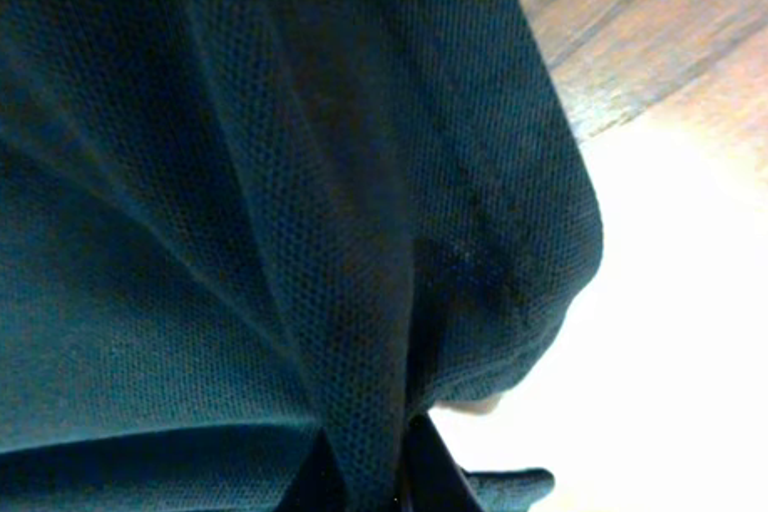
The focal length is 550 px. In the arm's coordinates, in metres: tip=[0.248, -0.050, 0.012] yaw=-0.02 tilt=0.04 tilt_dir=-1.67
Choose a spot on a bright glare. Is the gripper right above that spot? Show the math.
Bright glare: pixel (708, 410)
Going straight down, the gripper lands at: (373, 442)
Offset right in the picture ≈ 0.080 m
Offset up in the picture ≈ -0.020 m (measured in the arm's xy plane; from this camera angle, the point appears above the landing spot)
Picture right, in the arm's axes = (cos(yaw), sin(yaw)) = (cos(-0.02), sin(-0.02)) = (1.000, -0.020)
Picture up, in the arm's axes = (-sin(yaw), cos(yaw)) = (0.020, 1.000)
Move = offset right × picture right + offset up × picture up = 0.080 × (1.000, -0.020) + (-0.020) × (0.020, 1.000) = (0.080, -0.022) m
Target = tip + move = (0.248, -0.050) + (0.080, -0.022) = (0.328, -0.072) m
Distance to move = √(0.080² + (-0.022)²) = 0.083 m
Lined up (within 0.02 m)? 0.083 ≥ 0.02, so no
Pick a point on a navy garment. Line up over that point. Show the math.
Navy garment: pixel (225, 235)
Going straight down, the gripper lands at: (373, 442)
Offset right in the picture ≈ -0.028 m
Offset up in the picture ≈ 0.029 m
Picture right, in the arm's axes = (cos(yaw), sin(yaw)) = (cos(-0.02), sin(-0.02)) = (1.000, -0.020)
Picture up, in the arm's axes = (-sin(yaw), cos(yaw)) = (0.020, 1.000)
Move = offset right × picture right + offset up × picture up = -0.028 × (1.000, -0.020) + 0.029 × (0.020, 1.000) = (-0.027, 0.030) m
Target = tip + move = (0.248, -0.050) + (-0.027, 0.030) = (0.221, -0.020) m
Distance to move = √((-0.027)² + 0.030²) = 0.040 m
Lined up before the move (within 0.02 m)? 0.040 ≥ 0.02, so no
